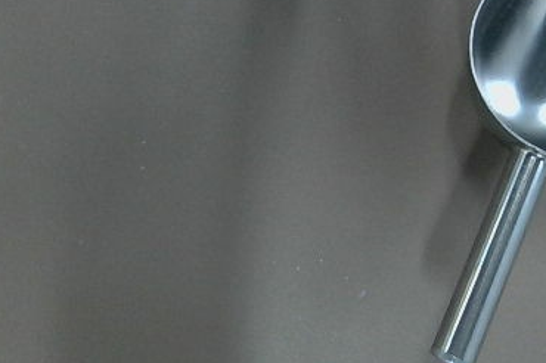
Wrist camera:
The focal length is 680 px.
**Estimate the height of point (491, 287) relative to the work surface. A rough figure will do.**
52 millimeters

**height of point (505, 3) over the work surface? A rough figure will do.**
30 millimeters

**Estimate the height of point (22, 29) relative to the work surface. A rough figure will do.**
0 millimeters

